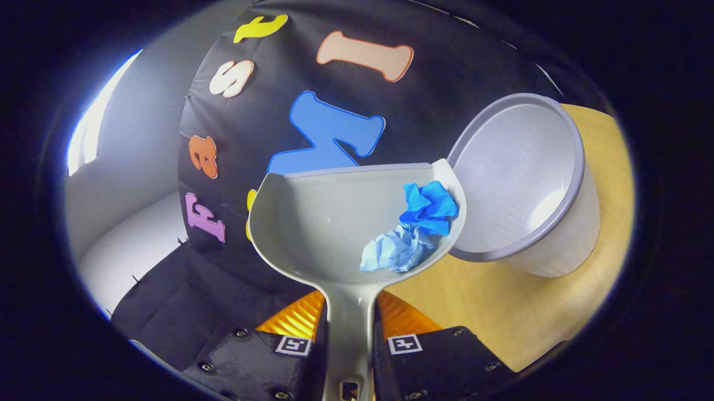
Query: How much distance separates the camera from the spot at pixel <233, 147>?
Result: Looks like 25.2 inches.
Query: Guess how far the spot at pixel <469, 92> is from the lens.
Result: It's 18.3 inches away.
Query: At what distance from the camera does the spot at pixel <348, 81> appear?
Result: About 20.1 inches.
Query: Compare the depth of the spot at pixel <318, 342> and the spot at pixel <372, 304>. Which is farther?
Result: That's the spot at pixel <372, 304>.
